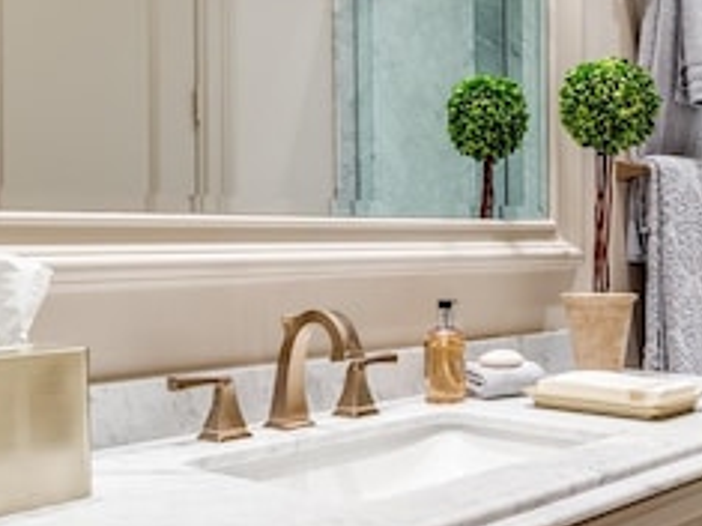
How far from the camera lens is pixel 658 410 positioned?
4.31 feet

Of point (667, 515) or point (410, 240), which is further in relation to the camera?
point (410, 240)

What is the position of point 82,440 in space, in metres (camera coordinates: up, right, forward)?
(-0.16, -0.23, 1.03)

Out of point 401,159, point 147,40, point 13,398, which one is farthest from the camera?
point 401,159

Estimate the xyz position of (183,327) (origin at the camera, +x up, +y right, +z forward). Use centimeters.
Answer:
(-8, -19, 138)

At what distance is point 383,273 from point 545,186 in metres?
0.42

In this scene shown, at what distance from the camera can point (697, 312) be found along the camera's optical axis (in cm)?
193

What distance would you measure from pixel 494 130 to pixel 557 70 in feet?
0.70

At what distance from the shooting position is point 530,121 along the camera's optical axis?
5.95 feet

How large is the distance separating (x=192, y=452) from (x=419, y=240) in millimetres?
550

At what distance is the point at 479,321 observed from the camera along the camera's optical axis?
1752 mm

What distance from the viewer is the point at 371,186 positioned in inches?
62.8

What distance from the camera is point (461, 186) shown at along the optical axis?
1.73 m

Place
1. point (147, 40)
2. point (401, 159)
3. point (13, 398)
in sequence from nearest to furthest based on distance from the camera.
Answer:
1. point (13, 398)
2. point (147, 40)
3. point (401, 159)

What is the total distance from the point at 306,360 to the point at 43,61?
1.51 ft

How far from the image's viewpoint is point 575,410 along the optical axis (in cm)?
143

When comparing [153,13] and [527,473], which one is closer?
[527,473]

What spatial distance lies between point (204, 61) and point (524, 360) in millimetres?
642

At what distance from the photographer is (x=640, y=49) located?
2.02 meters

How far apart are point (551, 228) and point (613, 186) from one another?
0.58 feet

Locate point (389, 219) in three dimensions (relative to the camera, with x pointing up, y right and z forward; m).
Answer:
(0.06, 0.06, 1.61)

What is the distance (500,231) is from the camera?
1.78m
